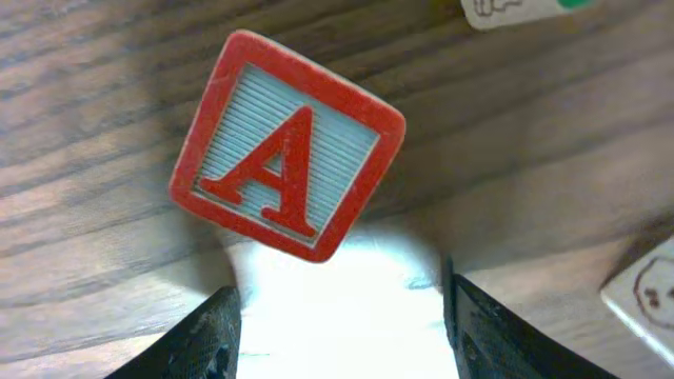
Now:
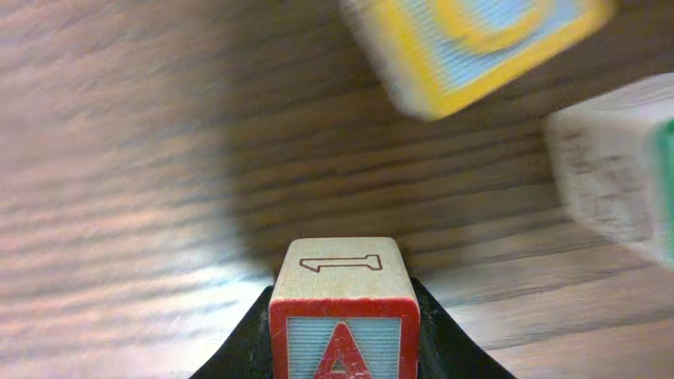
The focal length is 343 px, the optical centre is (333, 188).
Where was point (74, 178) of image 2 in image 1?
out of view
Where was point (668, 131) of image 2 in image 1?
out of view
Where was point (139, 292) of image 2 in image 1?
out of view
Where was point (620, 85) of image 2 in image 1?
out of view
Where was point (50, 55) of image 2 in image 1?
out of view
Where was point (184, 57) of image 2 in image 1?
out of view
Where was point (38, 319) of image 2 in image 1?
out of view
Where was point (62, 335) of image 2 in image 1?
out of view
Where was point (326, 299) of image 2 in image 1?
moved
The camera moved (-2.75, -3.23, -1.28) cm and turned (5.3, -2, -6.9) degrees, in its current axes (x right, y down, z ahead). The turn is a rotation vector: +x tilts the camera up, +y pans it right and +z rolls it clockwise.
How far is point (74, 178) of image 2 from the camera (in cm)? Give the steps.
In image 1: out of view, so can't triangulate
Estimated depth ~ 9.2 cm
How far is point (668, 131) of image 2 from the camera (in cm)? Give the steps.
In image 1: out of view, so can't triangulate
Estimated depth ~ 5.5 cm
